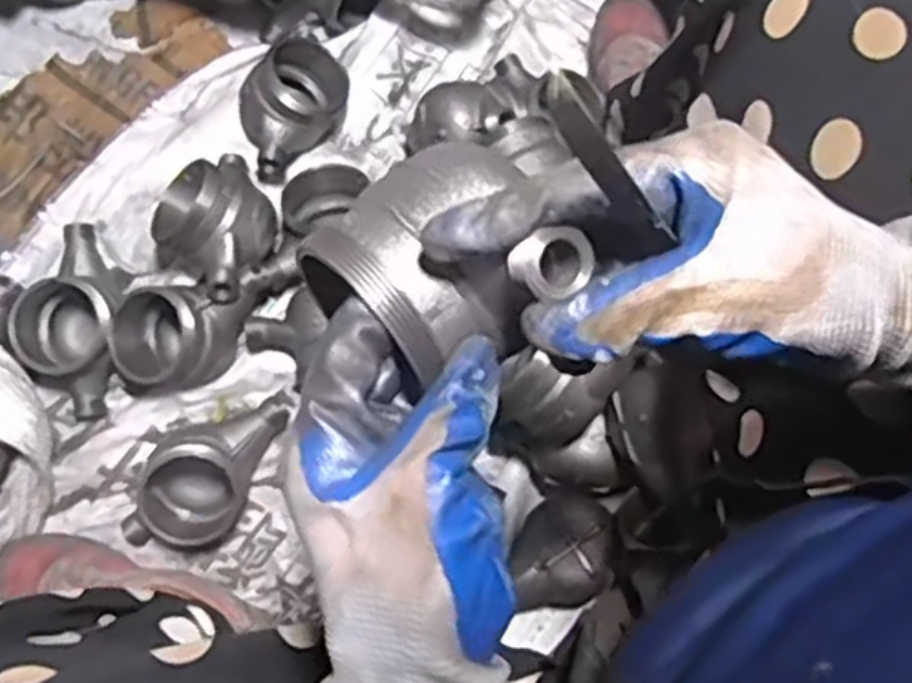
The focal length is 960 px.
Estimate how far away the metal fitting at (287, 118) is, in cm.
87.0
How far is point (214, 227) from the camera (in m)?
0.777
